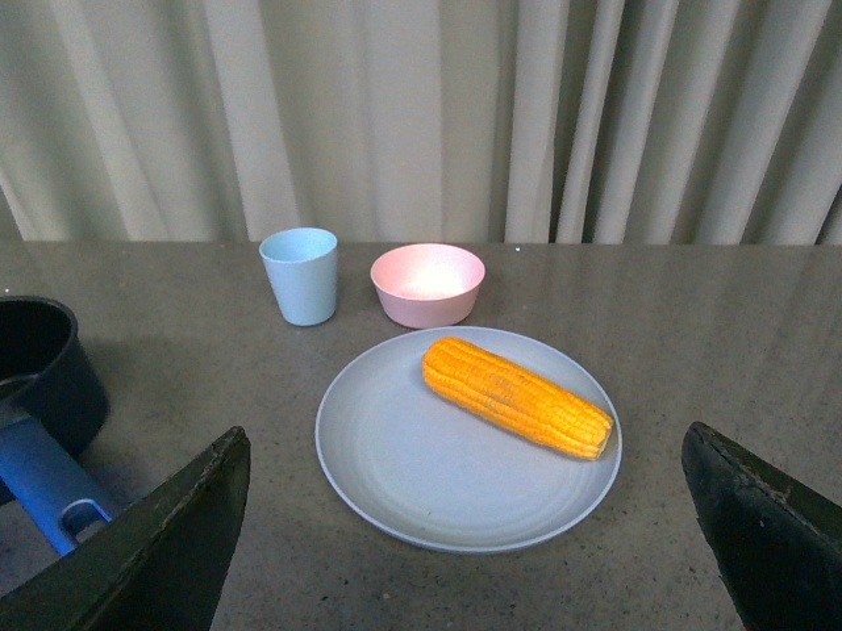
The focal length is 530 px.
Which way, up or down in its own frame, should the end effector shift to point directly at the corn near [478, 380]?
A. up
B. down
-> B
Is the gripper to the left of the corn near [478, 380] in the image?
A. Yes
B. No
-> A
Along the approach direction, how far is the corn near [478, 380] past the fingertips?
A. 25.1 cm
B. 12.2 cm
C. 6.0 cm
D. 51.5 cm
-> A
